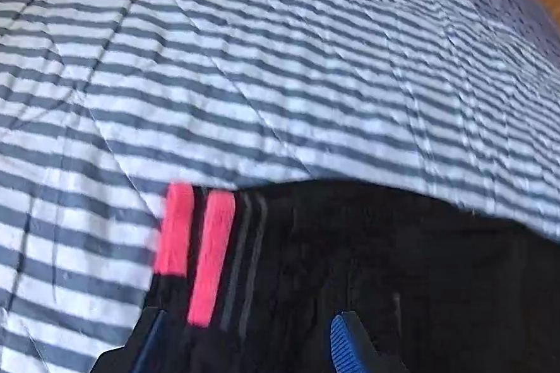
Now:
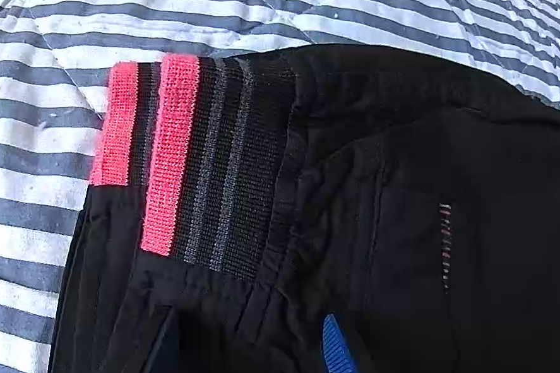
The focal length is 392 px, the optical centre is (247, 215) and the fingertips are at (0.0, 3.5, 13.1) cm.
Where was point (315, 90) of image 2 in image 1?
[307, 216]
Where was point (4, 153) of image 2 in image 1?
[85, 238]
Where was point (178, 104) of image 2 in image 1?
[221, 225]
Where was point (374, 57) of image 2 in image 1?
[348, 191]
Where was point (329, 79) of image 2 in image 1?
[316, 208]
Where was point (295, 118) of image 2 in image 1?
[293, 236]
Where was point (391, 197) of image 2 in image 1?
[358, 288]
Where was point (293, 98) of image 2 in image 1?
[292, 222]
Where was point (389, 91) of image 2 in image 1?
[357, 216]
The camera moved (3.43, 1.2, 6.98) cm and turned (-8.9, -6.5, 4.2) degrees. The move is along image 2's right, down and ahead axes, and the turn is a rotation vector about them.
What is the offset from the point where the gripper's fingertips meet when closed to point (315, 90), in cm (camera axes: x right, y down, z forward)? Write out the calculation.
Match in image 1: (307, 216)
Lens distortion: too large to triangulate
Depth by eye ≈ 14.0 cm
Right of the camera ≈ 2.5 cm
Down from the camera ≈ -4.7 cm
From the fingertips = (right, down, depth) − fingertips = (2.5, -4.7, 14.0) − (0.0, 3.5, 13.1) = (2.5, -8.2, 0.9) cm
Is that point where the fingertips would close? no
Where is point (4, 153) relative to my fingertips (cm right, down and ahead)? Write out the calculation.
Match in image 1: (85, 238)
Lens distortion: too large to triangulate
Depth by eye ≈ 13.9 cm
Right of the camera ≈ -10.2 cm
Down from the camera ≈ -2.6 cm
From the fingertips = (right, down, depth) − fingertips = (-10.2, -2.6, 13.9) − (0.0, 3.5, 13.1) = (-10.2, -6.1, 0.8) cm
Is that point where the fingertips would close? no
